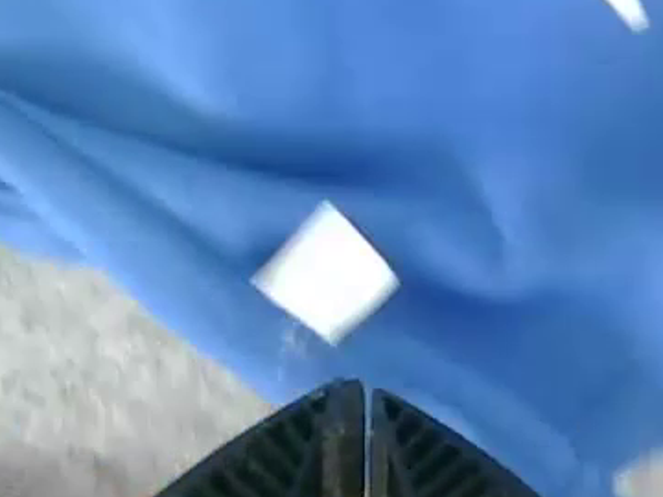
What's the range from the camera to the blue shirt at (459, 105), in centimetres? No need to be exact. 16 centimetres
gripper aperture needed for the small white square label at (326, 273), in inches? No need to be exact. 1 inch
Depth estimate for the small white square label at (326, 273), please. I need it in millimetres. 184 millimetres
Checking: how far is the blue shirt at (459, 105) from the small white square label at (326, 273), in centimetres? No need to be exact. 5 centimetres
